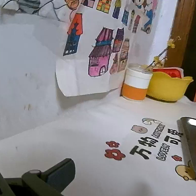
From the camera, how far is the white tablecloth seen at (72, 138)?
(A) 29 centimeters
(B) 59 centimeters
A
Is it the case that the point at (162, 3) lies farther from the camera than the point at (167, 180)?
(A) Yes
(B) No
A
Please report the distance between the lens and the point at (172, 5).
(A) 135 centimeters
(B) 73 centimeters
B
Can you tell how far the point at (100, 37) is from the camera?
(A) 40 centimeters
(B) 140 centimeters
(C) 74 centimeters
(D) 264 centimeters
A
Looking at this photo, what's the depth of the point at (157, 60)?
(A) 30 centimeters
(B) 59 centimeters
B
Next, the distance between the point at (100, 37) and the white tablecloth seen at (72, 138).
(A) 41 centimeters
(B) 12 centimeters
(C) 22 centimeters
C
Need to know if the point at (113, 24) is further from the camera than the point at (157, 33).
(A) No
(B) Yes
A
